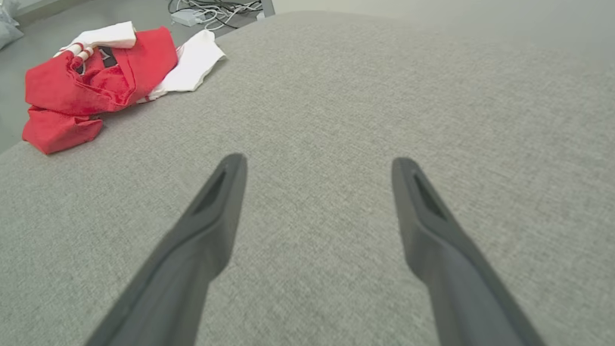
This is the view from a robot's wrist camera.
Would you say the garment seen at column 99, row 79 sits under 40 centimeters away from the camera? Return a boolean.

true

Depth to the spot at column 71, row 107, please.

32.2 centimeters

Guess how far the spot at column 576, row 328 is from the lens.

13.0 centimeters

Which of these is closer to the viewer: the spot at column 333, row 288 or the spot at column 321, row 61?

the spot at column 333, row 288

If I drew a straight line from the garment seen at column 99, row 79 to the spot at column 333, row 288, how long would it be?

30.0 centimeters

